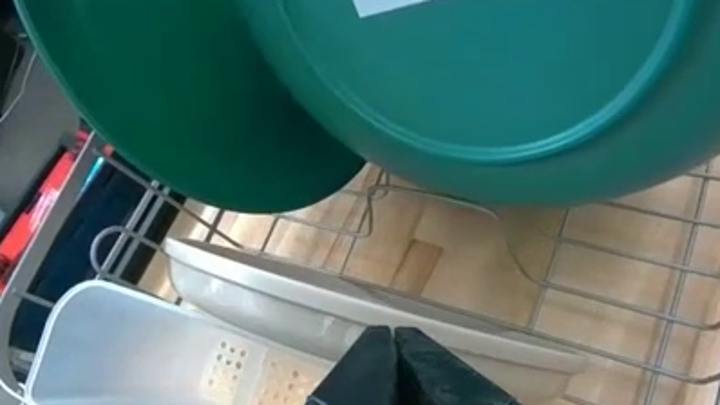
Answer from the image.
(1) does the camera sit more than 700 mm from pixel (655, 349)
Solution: No
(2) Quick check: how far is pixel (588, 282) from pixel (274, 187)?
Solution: 181 mm
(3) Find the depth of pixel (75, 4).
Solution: 250 mm
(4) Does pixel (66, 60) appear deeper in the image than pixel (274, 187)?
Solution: No
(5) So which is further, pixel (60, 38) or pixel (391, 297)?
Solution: Pixel (391, 297)
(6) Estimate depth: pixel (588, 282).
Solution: 326 mm
